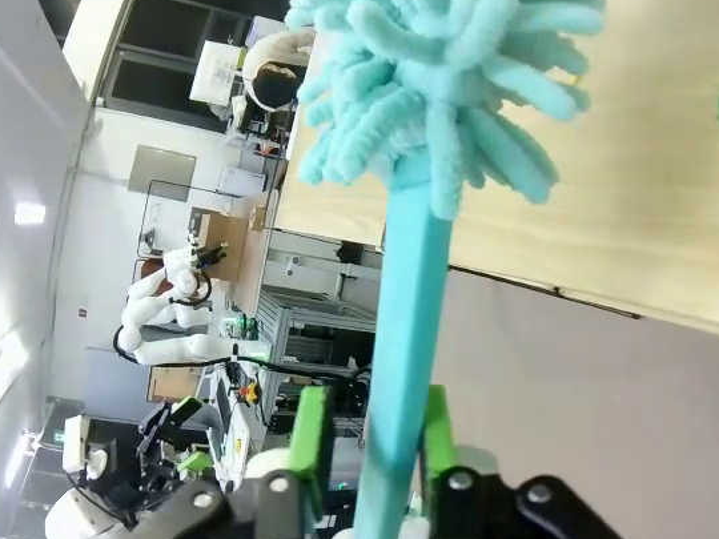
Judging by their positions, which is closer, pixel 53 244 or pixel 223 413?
pixel 223 413

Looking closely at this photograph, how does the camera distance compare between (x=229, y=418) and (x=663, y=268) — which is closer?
(x=663, y=268)

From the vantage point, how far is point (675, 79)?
0.574ft

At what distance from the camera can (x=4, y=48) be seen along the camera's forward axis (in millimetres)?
2552

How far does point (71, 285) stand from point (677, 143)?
6834mm

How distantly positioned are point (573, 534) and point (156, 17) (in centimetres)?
702.5

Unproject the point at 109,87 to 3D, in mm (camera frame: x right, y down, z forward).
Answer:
(-3389, -2503, 5619)

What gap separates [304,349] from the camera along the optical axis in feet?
9.018

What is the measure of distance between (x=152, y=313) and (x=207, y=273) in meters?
0.375

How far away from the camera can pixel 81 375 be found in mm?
5835

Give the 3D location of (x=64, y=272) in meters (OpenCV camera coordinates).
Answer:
(-3.966, 0.005, 5.638)

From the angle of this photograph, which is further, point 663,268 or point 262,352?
point 262,352

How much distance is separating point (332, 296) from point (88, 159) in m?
4.420

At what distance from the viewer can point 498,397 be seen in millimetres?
709

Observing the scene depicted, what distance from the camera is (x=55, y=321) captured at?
222.28 inches

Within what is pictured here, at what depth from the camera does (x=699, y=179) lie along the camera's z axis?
0.162 metres

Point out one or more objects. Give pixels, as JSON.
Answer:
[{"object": "fluffy turquoise microfibre duster", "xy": [444, 64]}]

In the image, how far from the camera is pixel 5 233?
3380mm
